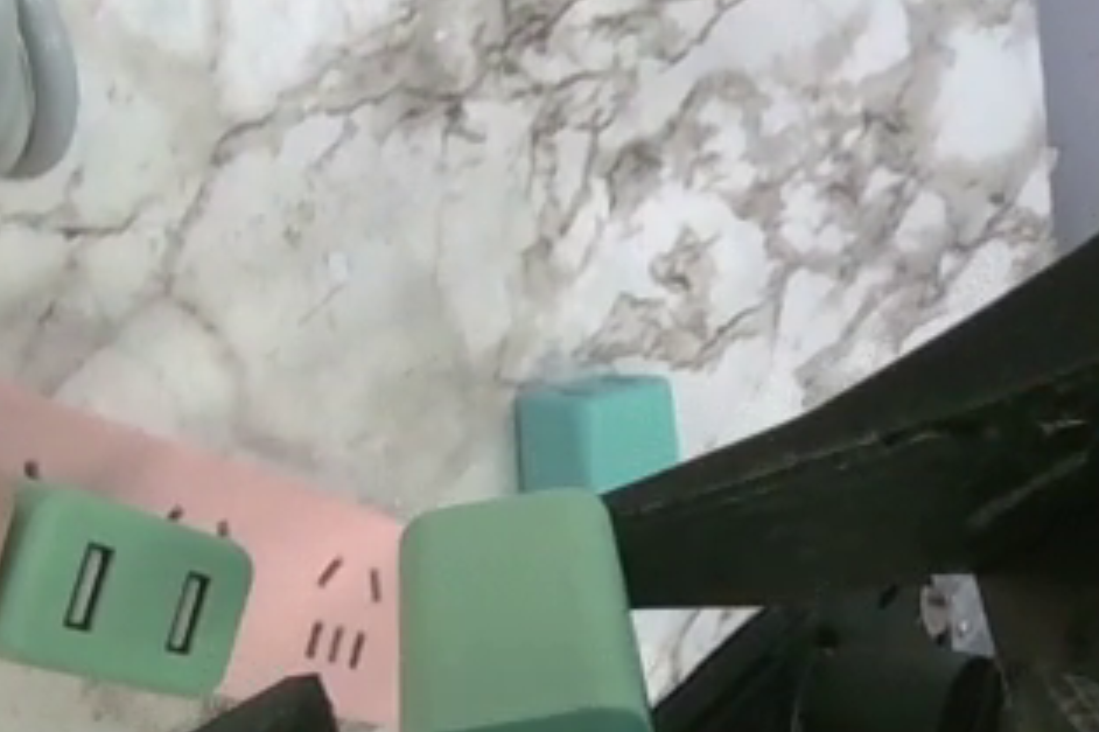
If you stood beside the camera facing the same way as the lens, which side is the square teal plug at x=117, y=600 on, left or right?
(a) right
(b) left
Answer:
(b) left
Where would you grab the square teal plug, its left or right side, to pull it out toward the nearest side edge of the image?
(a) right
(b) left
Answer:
(b) left
